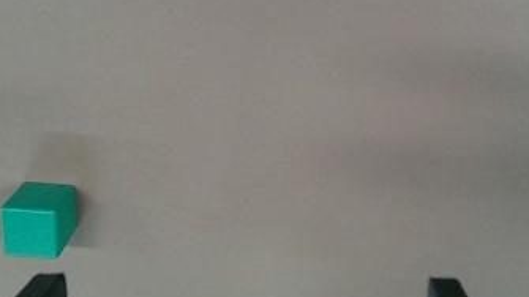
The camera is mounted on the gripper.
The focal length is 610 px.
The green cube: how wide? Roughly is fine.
Somewhere near 65 millimeters.
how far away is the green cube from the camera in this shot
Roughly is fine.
Around 535 millimeters.
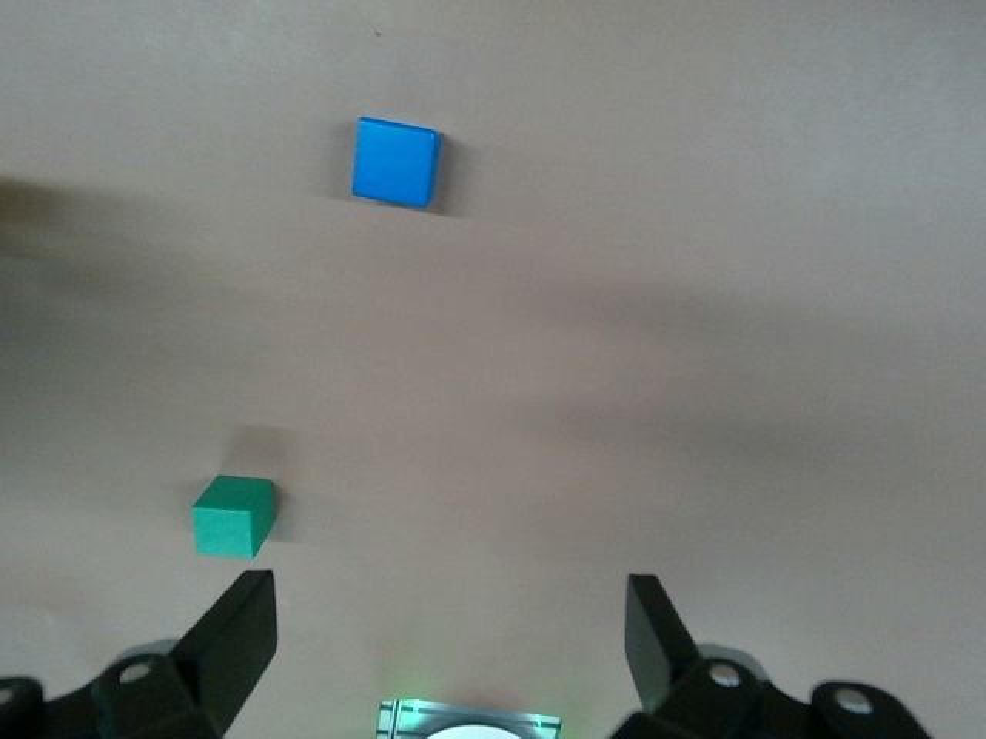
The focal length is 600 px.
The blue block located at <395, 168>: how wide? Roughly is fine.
Somewhere near 53 millimeters.
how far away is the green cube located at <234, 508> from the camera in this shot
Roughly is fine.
Around 491 millimeters.
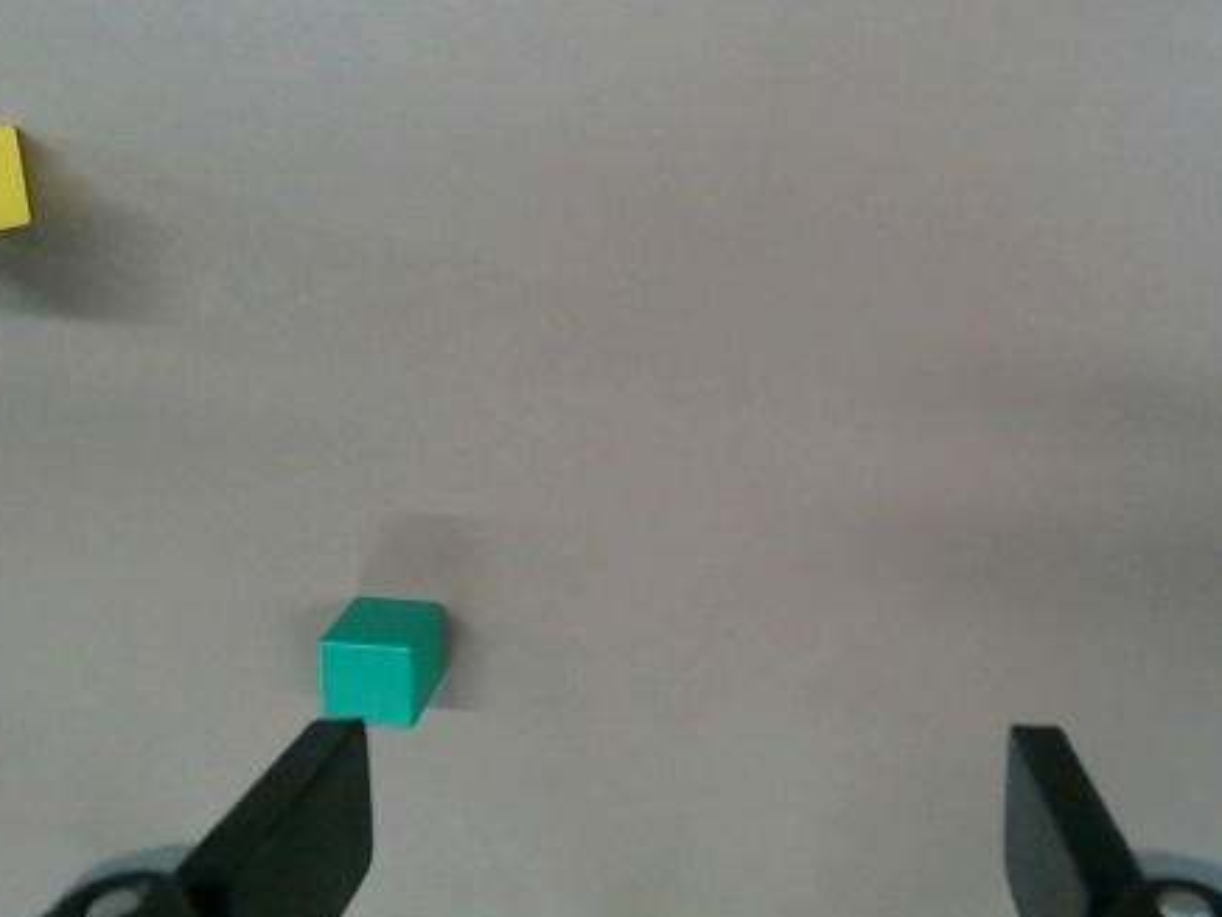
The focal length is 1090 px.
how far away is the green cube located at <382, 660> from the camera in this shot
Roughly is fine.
Around 562 millimeters.
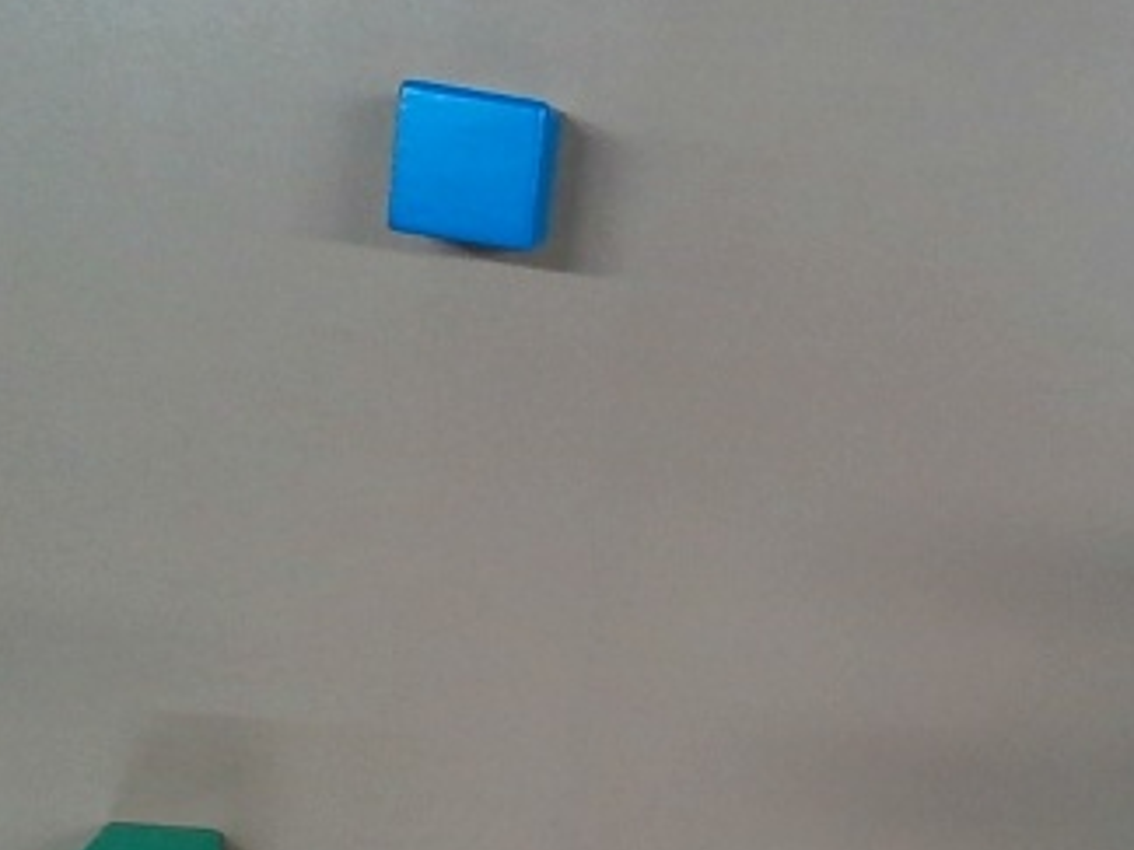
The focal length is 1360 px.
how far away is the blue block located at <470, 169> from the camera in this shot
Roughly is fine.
Around 456 millimeters.
